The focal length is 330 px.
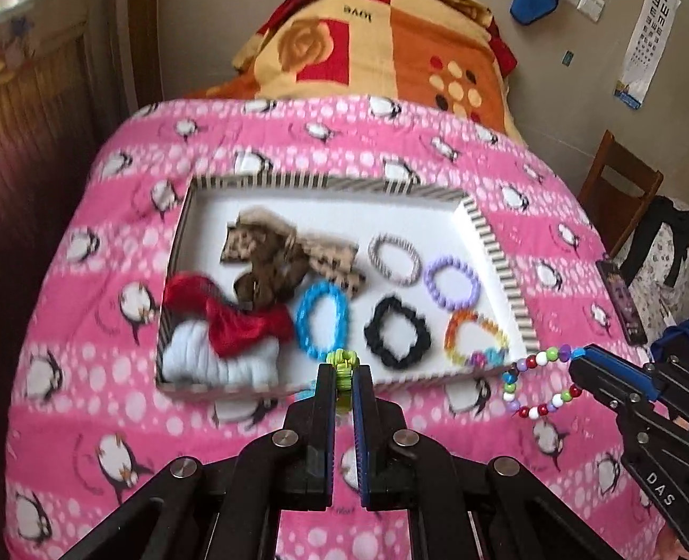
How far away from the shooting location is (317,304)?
11.38 inches

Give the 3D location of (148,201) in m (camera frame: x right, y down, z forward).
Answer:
(-0.218, -0.091, 0.311)

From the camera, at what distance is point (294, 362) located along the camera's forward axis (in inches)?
9.97

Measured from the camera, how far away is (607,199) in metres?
0.821

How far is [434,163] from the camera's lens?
0.441 metres

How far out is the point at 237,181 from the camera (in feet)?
1.072

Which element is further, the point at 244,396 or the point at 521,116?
the point at 521,116

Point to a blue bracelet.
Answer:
(321,317)

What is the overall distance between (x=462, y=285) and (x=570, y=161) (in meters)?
0.960

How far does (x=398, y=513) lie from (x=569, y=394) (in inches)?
5.91

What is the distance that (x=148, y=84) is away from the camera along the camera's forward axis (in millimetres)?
552

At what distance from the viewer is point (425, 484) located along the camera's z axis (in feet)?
0.180

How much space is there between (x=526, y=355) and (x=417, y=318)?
0.119 m

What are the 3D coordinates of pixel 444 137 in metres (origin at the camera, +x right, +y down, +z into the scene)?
(0.161, -0.231, 0.475)

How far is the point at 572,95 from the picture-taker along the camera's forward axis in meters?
0.685

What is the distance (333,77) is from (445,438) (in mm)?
523

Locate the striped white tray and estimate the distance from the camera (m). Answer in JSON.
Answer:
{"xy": [498, 264], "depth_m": 0.334}

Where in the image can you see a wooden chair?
(621, 185)

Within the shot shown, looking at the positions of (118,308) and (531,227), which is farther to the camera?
(531,227)

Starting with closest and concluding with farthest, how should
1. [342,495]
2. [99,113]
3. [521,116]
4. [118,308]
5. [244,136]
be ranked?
[342,495] → [118,308] → [244,136] → [99,113] → [521,116]
